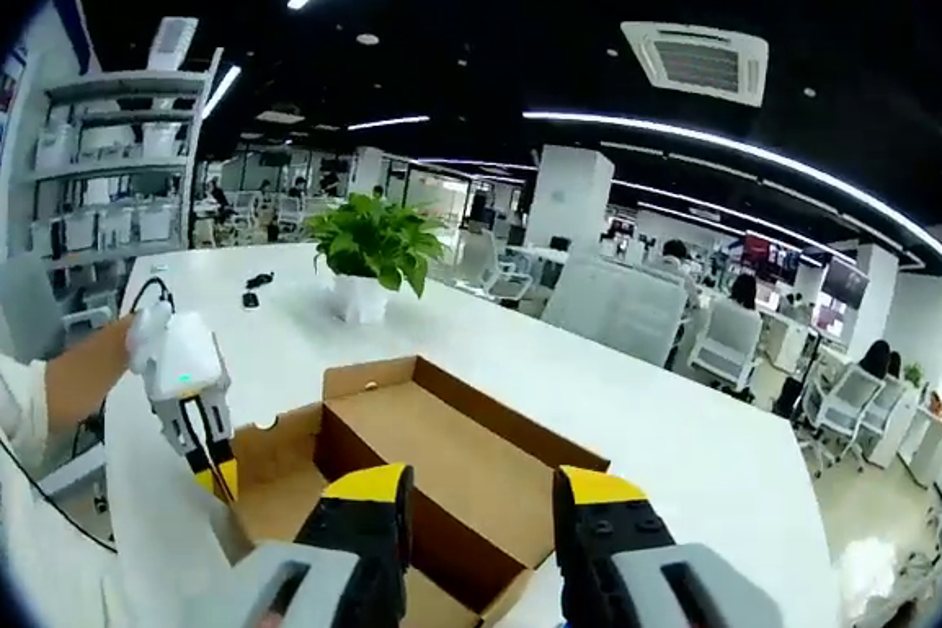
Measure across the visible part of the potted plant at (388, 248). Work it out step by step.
Actual size ~ 25.6 cm
Opposite edges: (332, 270), (432, 232)
Size in pixels = sqrt((432 - 332)**2 + (270 - 232)**2) = 107 px
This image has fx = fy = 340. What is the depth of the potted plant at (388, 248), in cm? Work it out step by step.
Depth = focal length * actual size / size in pixels = 340 * 25.6 / 107 = 81.3 cm
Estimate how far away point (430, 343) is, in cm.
82.3
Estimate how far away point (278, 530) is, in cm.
26.4
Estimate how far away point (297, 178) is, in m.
5.090
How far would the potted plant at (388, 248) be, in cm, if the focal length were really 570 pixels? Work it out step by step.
Depth = focal length * actual size / size in pixels = 570 * 25.6 / 107 = 136.4 cm
